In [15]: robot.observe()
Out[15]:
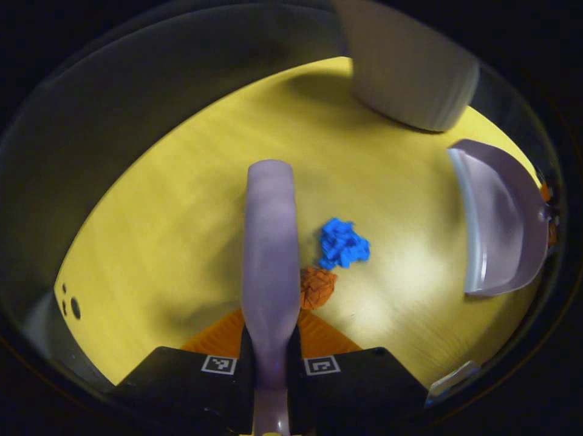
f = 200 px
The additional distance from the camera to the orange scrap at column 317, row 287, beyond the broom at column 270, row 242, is 3 cm.
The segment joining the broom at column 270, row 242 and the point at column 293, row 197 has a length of 4 cm.
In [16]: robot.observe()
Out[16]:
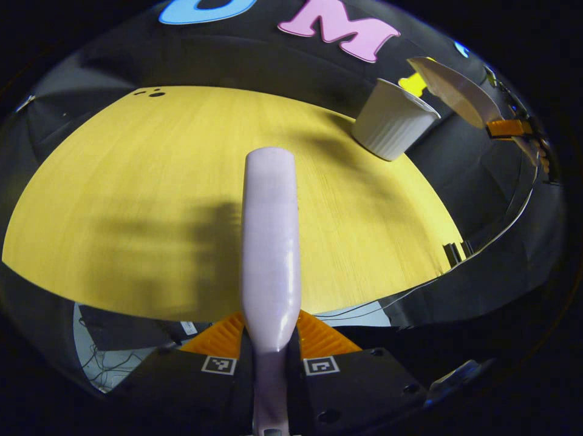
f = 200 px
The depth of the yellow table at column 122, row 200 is 16 cm.
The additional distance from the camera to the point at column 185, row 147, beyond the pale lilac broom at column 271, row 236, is 13 cm.
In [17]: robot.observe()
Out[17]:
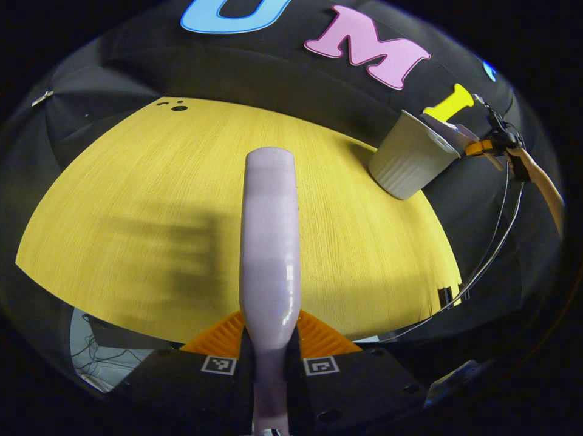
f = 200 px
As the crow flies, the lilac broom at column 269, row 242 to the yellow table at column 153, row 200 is 22 cm.
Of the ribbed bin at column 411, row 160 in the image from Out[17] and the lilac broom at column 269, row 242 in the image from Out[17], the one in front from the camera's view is the lilac broom.
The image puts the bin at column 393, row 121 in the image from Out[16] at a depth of 40 cm.
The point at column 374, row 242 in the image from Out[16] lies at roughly 27 cm from the camera.
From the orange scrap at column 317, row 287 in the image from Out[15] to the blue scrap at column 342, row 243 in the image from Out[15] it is 4 cm.
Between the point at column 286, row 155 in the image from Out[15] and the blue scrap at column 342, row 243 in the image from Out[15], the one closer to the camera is the blue scrap at column 342, row 243 in the image from Out[15].
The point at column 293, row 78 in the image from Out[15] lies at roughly 29 cm from the camera.
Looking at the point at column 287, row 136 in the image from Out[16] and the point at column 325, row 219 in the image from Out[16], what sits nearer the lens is the point at column 325, row 219 in the image from Out[16].
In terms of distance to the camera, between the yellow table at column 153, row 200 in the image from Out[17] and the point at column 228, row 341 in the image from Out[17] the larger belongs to the yellow table at column 153, row 200 in the image from Out[17].
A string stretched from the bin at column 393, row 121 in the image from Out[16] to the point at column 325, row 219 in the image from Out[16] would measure 39 cm.
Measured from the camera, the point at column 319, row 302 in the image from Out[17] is 24 cm away.
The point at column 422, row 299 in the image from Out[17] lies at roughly 32 cm from the camera.
